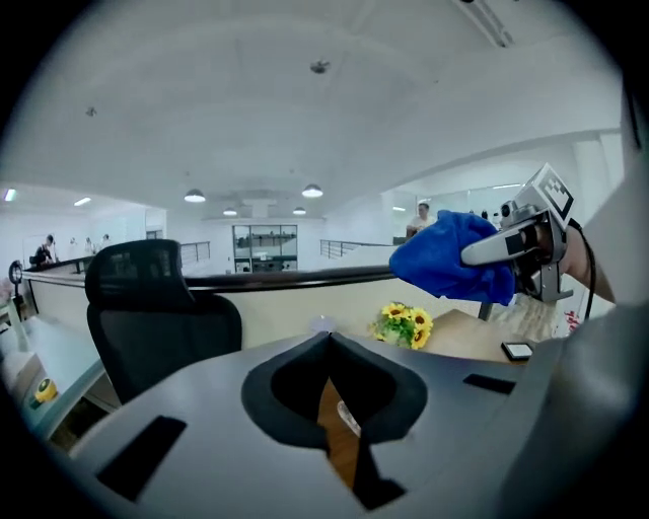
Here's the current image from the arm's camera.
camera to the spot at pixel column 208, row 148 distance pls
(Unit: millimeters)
The spot at pixel column 208, row 148 sits about 2523 mm away.

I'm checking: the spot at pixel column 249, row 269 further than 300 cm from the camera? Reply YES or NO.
YES

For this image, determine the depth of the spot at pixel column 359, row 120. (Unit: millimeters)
The depth is 2323 mm.

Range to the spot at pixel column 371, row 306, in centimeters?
56 cm, roughly.

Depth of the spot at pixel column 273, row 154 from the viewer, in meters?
Depth: 3.28 m.

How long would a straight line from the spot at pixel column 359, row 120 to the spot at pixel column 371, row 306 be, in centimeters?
approx 337 cm

